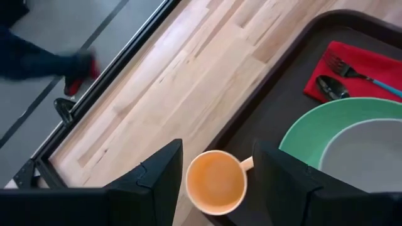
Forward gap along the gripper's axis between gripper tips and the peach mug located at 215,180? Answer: Looks like 15.3cm.
